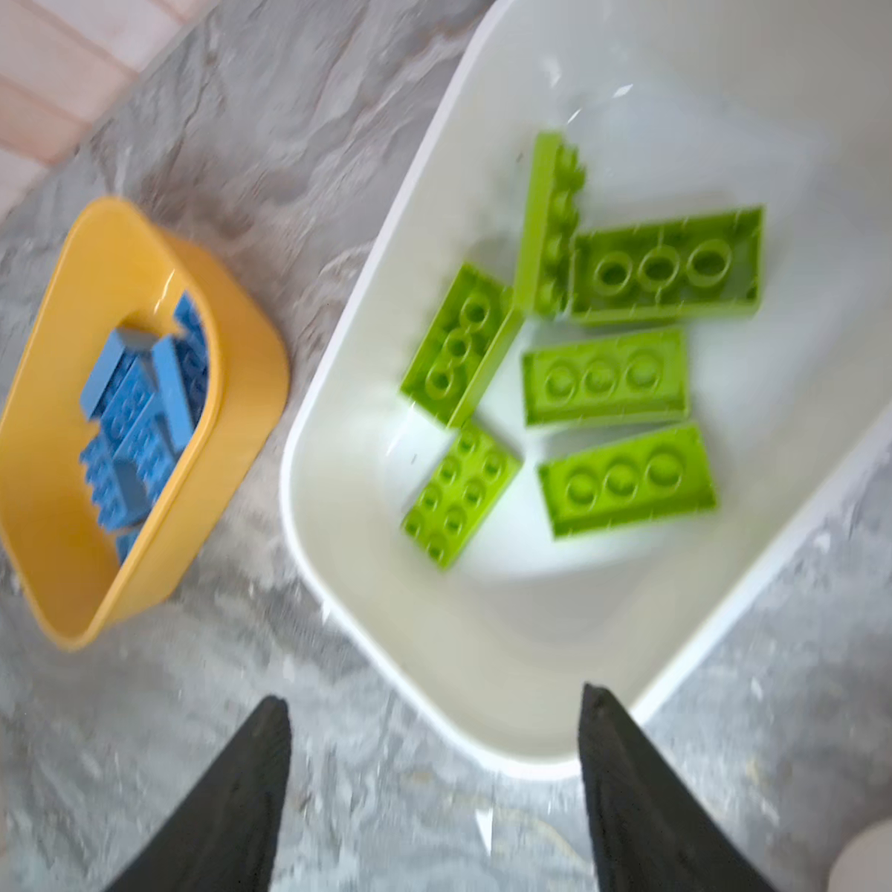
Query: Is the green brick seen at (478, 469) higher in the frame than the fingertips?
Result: Yes
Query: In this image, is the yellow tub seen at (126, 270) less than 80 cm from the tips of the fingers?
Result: Yes
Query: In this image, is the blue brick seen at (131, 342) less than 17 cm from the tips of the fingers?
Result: No
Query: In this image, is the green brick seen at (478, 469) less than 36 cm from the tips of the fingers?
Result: Yes
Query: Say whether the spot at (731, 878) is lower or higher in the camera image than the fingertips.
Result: Lower
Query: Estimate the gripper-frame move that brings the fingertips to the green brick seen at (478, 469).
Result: Right 2.6 cm / down 2.9 cm / forward 13.9 cm
